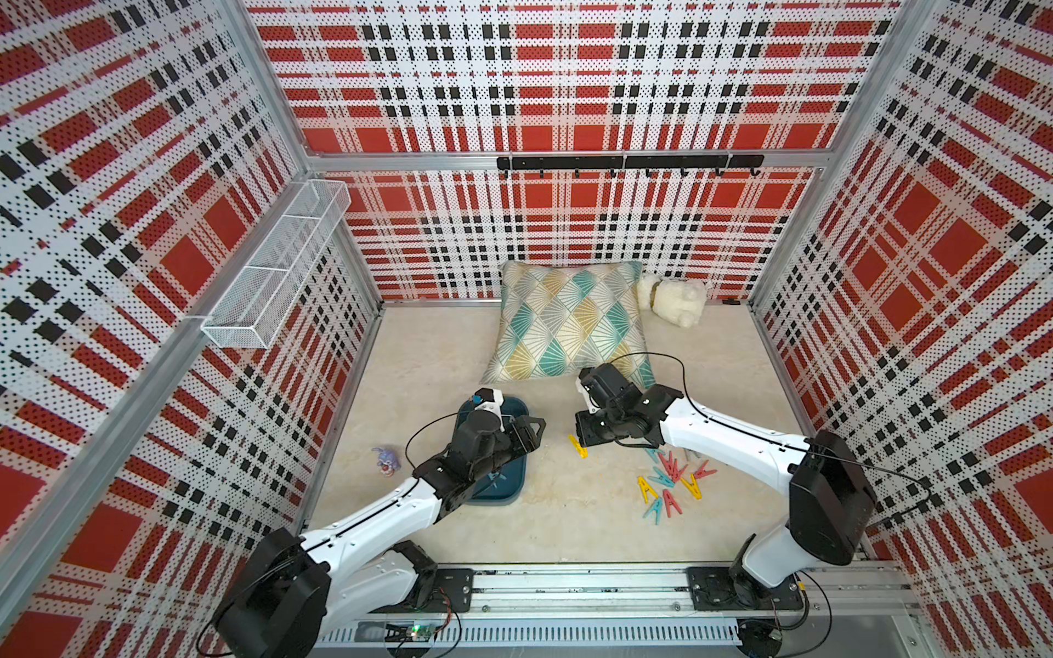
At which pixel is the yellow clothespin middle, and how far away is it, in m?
(646, 490), 0.858 m
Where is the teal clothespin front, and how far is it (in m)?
(656, 506), 0.832 m
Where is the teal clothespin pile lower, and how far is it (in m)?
(660, 477), 0.881 m
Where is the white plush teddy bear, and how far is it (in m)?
(672, 303), 1.130 m
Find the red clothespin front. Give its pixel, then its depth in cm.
(670, 502), 84.2 cm
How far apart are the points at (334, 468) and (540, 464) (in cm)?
46.8
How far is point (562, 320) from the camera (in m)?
0.967
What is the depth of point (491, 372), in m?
0.955
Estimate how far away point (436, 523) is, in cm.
59.4
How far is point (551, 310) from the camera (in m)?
0.996
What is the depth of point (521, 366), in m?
0.949
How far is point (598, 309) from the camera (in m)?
0.990
